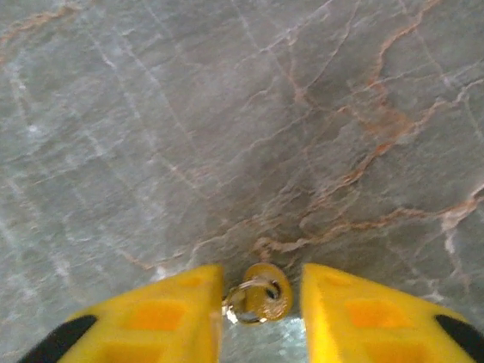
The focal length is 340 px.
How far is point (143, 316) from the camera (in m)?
0.07
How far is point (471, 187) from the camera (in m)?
0.08
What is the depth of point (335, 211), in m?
0.09
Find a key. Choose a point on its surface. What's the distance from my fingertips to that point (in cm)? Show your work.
Where the fingertips would meet: at (264, 280), depth ~ 9.3 cm
Key: at (260, 293), depth ~ 9.2 cm
Ahead = object depth - fingertip depth = 9.2 - 9.3 = -0.1 cm
Right of the fingertips ~ -0.1 cm
Down from the fingertips ~ 0.3 cm
Distance = sqrt(ahead**2 + right**2 + down**2) = sqrt((-0.1)**2 + (-0.1)**2 + 0.3**2) = 0.3 cm
